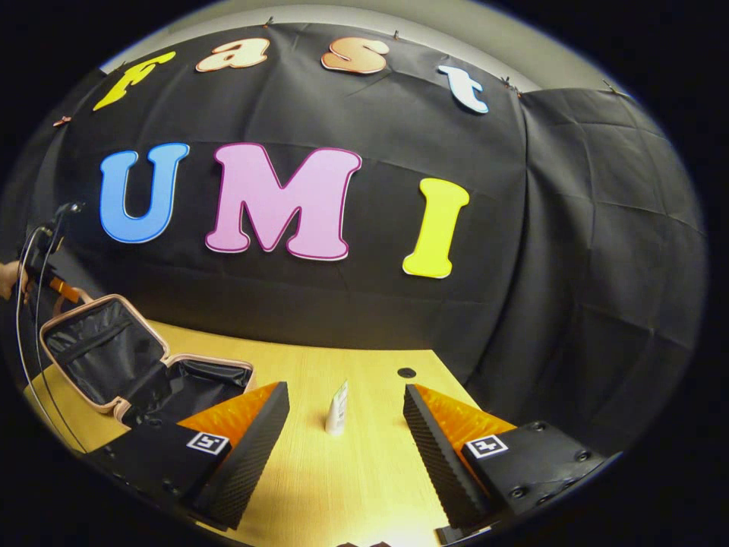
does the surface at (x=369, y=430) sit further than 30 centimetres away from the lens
Yes.

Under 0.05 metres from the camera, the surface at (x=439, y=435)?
No.

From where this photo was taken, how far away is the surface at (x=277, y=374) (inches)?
It's about 21.5 inches away.

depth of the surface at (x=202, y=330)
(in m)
Approximately 0.622 metres.

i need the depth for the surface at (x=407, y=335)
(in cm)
Depth: 73.3 centimetres.

